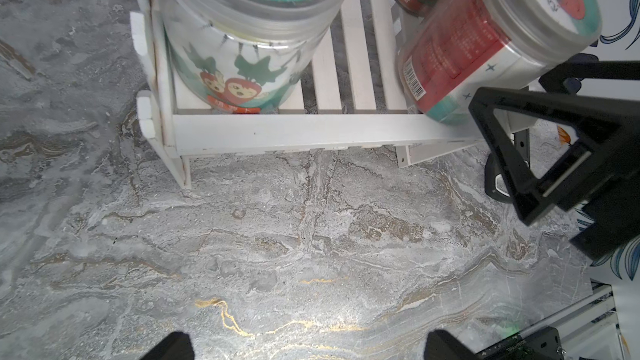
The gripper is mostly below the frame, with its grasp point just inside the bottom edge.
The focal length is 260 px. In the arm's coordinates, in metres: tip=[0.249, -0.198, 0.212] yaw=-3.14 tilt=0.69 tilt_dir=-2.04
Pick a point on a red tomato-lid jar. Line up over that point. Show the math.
Red tomato-lid jar: at (495, 36)
Going straight down, the gripper lands at: (244, 276)
Offset right in the image ≈ 0.113 m
Offset up in the image ≈ 0.146 m
Image right, in the arm's axes = (cos(yaw), sin(yaw)) = (cos(-3.14), sin(-3.14)) = (-1.000, -0.002)
Image up, in the arm's axes = (-sin(yaw), cos(yaw)) = (0.002, -1.000)
Move = offset right × image right + offset up × image up = 0.113 × (-1.000, -0.002) + 0.146 × (0.002, -1.000) = (-0.113, -0.146) m
New position = tip + move = (0.249, -0.198) + (-0.113, -0.146) = (0.136, -0.344) m
Distance to move = √((-0.113)² + (-0.146)²) = 0.185 m
Lined up to begin with (within 0.02 m)? 0.185 ≥ 0.02, so no
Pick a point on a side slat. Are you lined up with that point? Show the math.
Side slat: at (354, 34)
Going straight down, the gripper lands at: (244, 276)
Offset right in the image ≈ 0.064 m
Offset up in the image ≈ 0.189 m
Image right, in the arm's axes = (cos(yaw), sin(yaw)) = (cos(-3.14), sin(-3.14)) = (-1.000, -0.002)
Image up, in the arm's axes = (-sin(yaw), cos(yaw)) = (0.002, -1.000)
Move = offset right × image right + offset up × image up = 0.064 × (-1.000, -0.002) + 0.189 × (0.002, -1.000) = (-0.064, -0.189) m
New position = tip + move = (0.249, -0.198) + (-0.064, -0.189) = (0.185, -0.387) m
Distance to move = √((-0.064)² + (-0.189)²) = 0.200 m
Lined up (within 0.02 m)? 0.200 ≥ 0.02, so no
